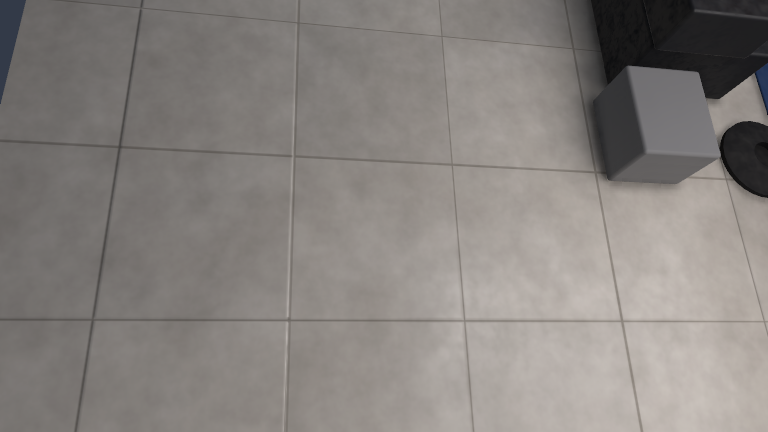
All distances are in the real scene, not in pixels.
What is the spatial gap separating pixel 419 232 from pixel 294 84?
748mm

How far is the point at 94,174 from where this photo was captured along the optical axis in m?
1.892

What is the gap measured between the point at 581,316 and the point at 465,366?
483 millimetres

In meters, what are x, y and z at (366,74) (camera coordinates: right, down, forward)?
(-0.070, -0.563, 2.227)

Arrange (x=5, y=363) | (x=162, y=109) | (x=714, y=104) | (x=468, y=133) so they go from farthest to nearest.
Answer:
(x=714, y=104) → (x=468, y=133) → (x=162, y=109) → (x=5, y=363)

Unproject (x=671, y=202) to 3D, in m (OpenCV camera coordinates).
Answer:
(1.166, -0.055, 2.268)

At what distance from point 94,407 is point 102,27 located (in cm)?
136.1

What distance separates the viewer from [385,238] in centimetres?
199.5

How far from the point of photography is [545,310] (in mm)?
2005

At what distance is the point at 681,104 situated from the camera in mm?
2119

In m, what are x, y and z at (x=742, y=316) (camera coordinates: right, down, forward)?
(1.371, 0.384, 2.139)

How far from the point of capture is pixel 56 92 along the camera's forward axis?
6.468 ft

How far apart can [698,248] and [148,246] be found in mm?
2053

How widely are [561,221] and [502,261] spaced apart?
12.02 inches

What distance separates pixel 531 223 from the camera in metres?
2.120

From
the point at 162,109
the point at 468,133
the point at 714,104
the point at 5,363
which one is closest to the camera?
the point at 5,363

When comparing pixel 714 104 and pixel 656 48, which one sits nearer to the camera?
pixel 656 48

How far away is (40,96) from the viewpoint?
1956mm

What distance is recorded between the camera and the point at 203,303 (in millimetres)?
1805

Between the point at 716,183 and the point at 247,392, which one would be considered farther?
the point at 716,183

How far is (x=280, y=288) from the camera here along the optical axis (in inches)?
73.46

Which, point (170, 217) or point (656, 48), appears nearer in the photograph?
point (170, 217)

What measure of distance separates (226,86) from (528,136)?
119.7 centimetres
